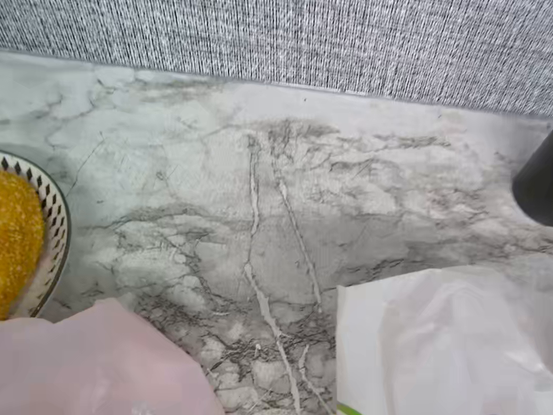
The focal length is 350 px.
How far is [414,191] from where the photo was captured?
0.371m

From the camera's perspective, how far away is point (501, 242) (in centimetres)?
33.5

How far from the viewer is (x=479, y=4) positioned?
0.388m

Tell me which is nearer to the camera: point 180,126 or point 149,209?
point 149,209

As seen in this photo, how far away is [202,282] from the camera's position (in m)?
0.322

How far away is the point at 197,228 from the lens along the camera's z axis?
1.149ft

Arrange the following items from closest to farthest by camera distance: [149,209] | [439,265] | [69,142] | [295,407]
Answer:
1. [295,407]
2. [439,265]
3. [149,209]
4. [69,142]

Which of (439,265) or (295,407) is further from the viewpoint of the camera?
(439,265)

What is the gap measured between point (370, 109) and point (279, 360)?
300 millimetres

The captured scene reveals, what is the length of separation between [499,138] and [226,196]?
0.342m

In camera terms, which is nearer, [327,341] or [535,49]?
[327,341]

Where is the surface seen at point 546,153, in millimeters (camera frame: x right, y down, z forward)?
(271, -52, 316)

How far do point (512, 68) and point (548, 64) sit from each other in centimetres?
4.7

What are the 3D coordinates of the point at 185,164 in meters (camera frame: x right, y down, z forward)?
(-0.088, -0.039, 0.391)

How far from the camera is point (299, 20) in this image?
0.438 metres

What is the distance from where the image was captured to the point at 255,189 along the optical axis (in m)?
0.373

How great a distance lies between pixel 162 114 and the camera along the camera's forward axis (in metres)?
0.428

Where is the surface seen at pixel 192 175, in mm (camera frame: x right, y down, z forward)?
(-81, -28, 383)

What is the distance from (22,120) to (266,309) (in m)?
0.314

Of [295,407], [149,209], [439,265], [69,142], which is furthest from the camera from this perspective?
[69,142]

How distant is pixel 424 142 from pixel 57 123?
0.398m

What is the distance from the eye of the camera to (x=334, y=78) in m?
0.475

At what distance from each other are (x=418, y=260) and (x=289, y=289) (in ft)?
0.422
